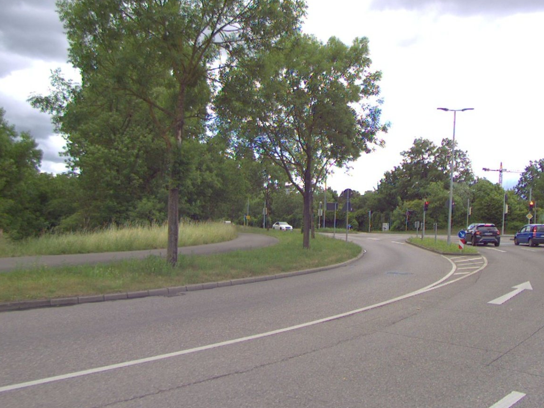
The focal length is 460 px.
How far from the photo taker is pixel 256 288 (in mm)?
10484

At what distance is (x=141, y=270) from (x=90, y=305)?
124 inches

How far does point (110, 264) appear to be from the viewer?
1175 cm

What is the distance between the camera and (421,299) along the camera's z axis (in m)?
9.39

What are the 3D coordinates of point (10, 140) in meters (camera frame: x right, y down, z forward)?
(-20.80, -4.79, 36.65)

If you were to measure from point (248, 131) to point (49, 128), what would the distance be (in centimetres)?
1088

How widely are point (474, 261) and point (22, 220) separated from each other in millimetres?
32556

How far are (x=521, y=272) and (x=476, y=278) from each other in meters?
2.58

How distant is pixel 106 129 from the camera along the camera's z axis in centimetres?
4347

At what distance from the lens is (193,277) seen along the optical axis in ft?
36.1

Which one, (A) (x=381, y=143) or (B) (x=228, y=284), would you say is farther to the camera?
(A) (x=381, y=143)

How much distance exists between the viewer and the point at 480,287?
11.3 m

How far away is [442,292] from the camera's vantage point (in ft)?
33.6

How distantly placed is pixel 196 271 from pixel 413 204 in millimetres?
56813

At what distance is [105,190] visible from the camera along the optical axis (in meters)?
38.8

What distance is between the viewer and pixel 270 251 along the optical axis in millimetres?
17941

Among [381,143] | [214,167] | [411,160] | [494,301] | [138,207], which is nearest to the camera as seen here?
[494,301]

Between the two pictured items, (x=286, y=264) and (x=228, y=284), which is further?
(x=286, y=264)

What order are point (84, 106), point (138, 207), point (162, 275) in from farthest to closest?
point (138, 207)
point (84, 106)
point (162, 275)

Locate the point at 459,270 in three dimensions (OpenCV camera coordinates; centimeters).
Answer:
(616, 209, 1525)

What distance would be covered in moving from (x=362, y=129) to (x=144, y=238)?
36.5 feet

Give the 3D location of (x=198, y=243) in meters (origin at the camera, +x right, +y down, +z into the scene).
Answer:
(-3.76, 1.95, 23.60)

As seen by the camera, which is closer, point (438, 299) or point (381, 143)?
point (438, 299)
